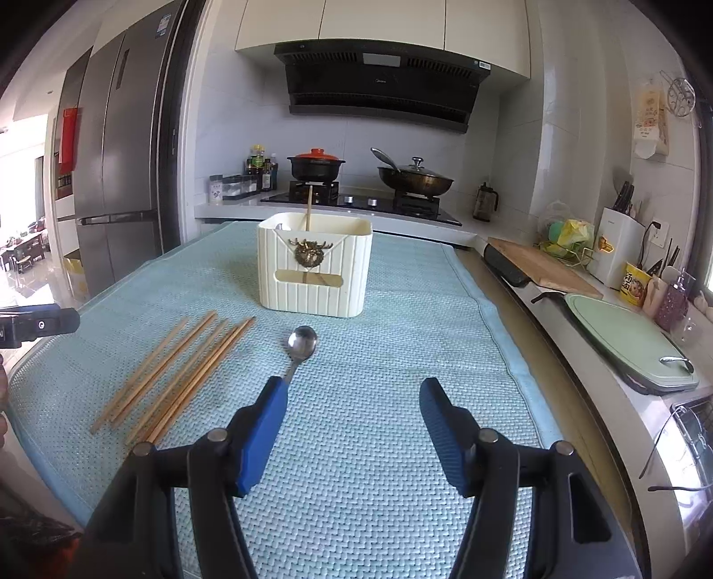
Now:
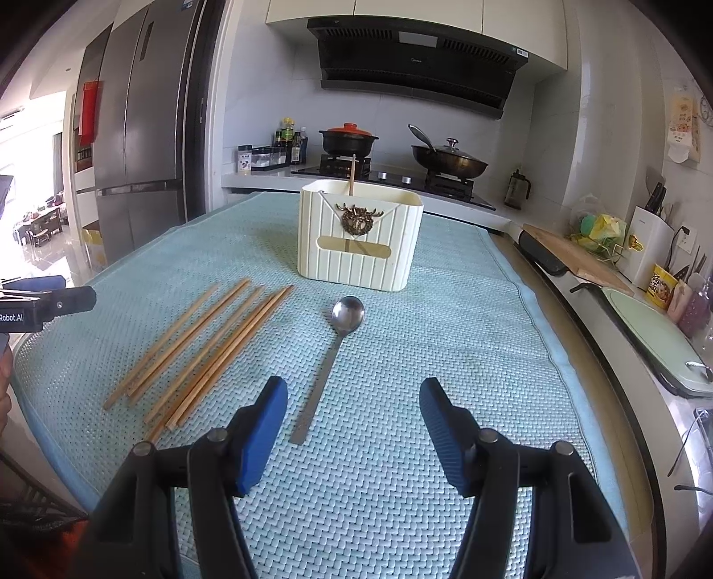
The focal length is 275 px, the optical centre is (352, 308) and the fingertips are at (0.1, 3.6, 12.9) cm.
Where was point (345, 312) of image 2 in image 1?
[299, 342]
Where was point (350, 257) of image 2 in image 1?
[305, 288]
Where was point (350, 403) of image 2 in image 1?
[302, 424]
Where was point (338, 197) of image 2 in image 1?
[290, 232]
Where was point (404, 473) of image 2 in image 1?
[350, 486]
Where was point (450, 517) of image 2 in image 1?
[410, 527]
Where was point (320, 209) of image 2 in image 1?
[274, 245]
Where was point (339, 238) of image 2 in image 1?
[294, 270]
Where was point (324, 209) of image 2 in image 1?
[278, 245]
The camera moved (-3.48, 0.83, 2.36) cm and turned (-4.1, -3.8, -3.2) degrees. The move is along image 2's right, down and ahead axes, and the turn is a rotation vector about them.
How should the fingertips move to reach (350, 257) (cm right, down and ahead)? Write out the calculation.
In image 1: (305, 288)
Lens distortion: small
With the camera's turn undone = (305, 288) rotated by (4.1, 3.8, 3.2) degrees = (325, 266)
Disparity in x = 325 - 350 = -25 px
Pixels from centre = 325 - 352 = -27 px
Depth = (focal length · move right - pixels from centre · move ahead) / disparity = (275 · (-3.48) - (-27) · 2.36) / (-25) = (-957 - (-63.72)) / (-25) = -893.28 / (-25) = 35.7 cm
Right of the camera = (x - centre x) · depth / focal length = (350 - 352) · 35.7 / 275 = -0.3 cm
Down from the camera = (y - centre y) · depth / focal length = (257 - 308) · 35.7 / 275 = -6.6 cm
Offset = (right, down, depth) - fingertips = (-0.3, -6.6, 35.7) - (0.1, 3.6, 12.9) = (-0.4, -10.2, 22.8) cm
Between the fingers? no
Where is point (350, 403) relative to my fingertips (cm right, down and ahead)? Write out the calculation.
In image 1: (302, 424)
Lens distortion: too large to triangulate
Depth ≈ 22.1 cm
Right of the camera ≈ -0.1 cm
Down from the camera ≈ 8.0 cm
Offset = (right, down, depth) - fingertips = (-0.1, 8.0, 22.1) - (0.1, 3.6, 12.9) = (-0.2, 4.4, 9.2) cm
Between the fingers? no
